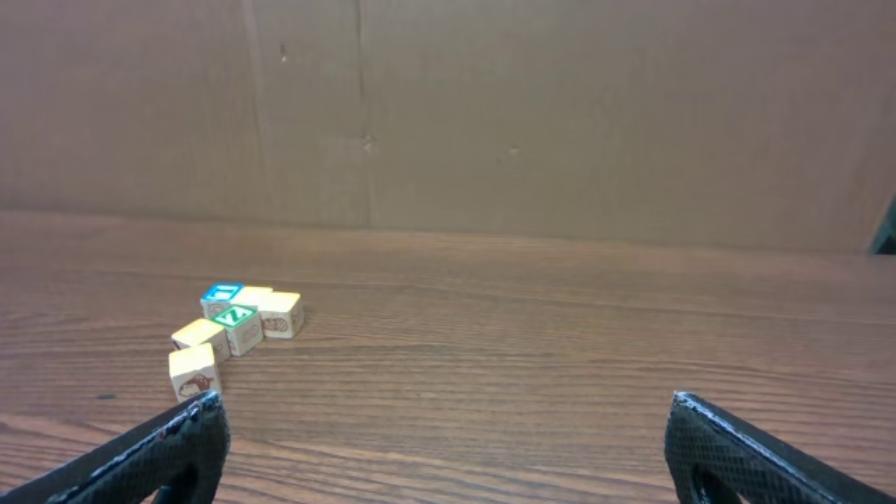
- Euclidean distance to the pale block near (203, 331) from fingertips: 34.3 centimetres
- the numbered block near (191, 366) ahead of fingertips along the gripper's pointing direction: 19.6 centimetres
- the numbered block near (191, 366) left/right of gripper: left
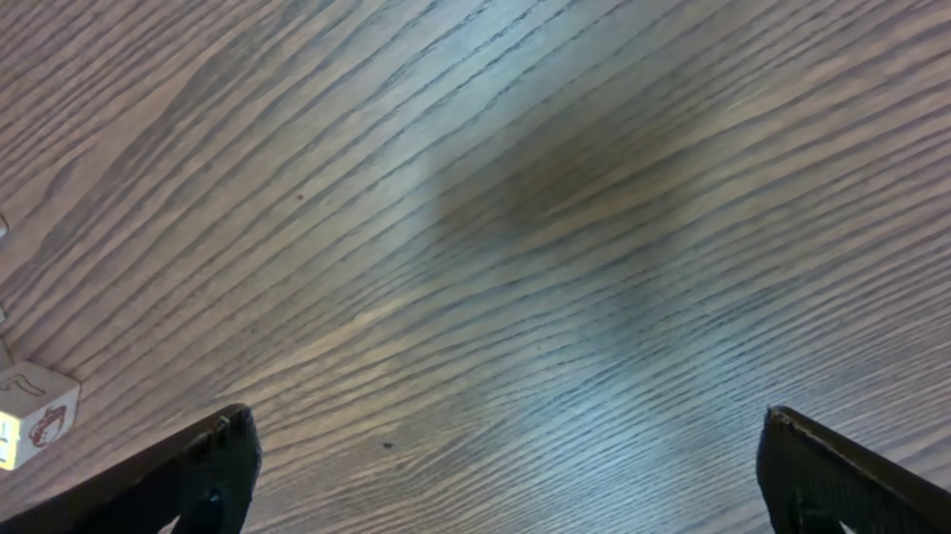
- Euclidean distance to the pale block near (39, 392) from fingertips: 25.8 centimetres
